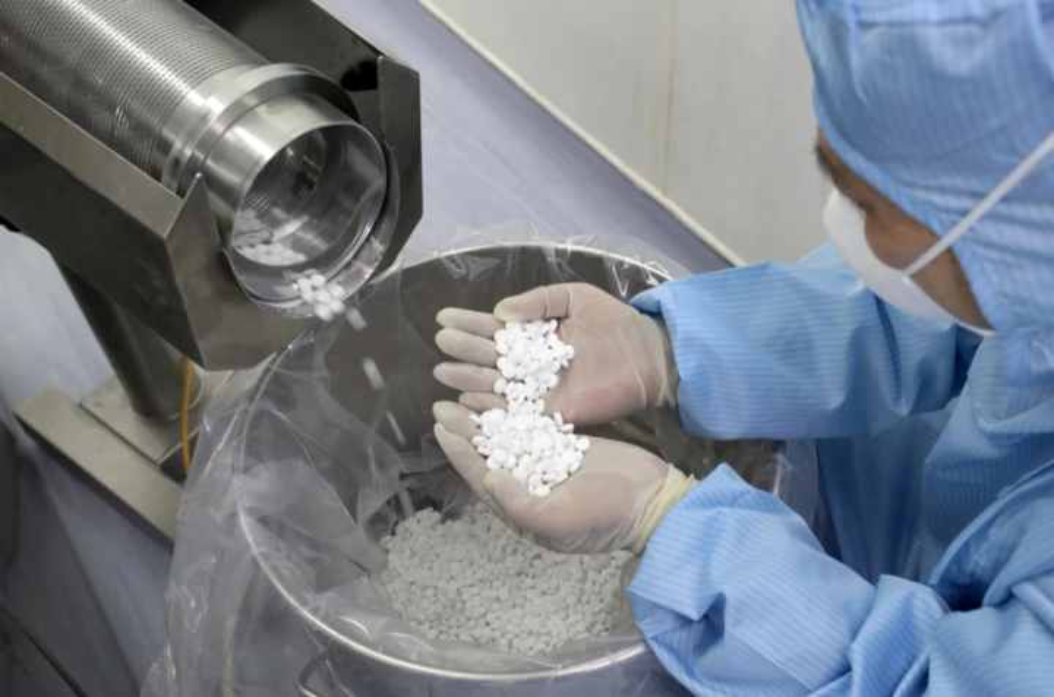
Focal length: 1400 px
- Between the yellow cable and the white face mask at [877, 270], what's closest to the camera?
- The white face mask.
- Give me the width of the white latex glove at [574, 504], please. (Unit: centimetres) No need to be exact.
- ~9 centimeters.
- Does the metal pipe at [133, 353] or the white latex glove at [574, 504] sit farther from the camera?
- The metal pipe.
